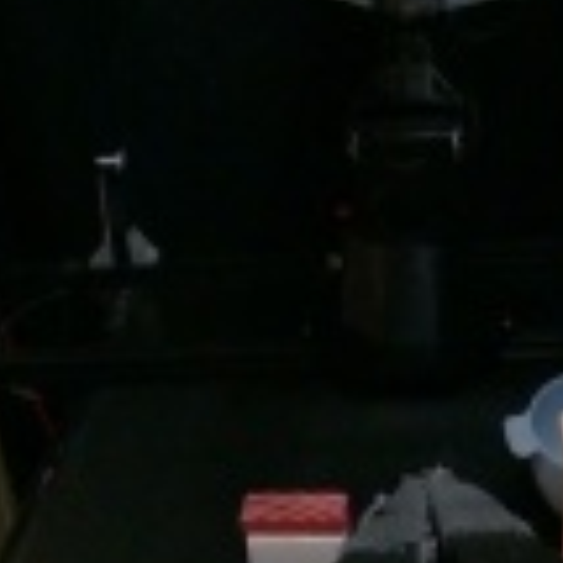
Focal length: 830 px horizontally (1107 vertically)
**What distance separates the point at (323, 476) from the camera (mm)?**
I'd say 652 millimetres.

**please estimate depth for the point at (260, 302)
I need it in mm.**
877 millimetres, roughly.

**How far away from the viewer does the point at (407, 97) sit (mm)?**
It's roughly 642 millimetres from the lens.

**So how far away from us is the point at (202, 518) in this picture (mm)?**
626 millimetres.

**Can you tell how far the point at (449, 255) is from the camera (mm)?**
The camera is 707 millimetres from the point at (449, 255).

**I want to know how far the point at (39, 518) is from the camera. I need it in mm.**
644 millimetres from the camera.

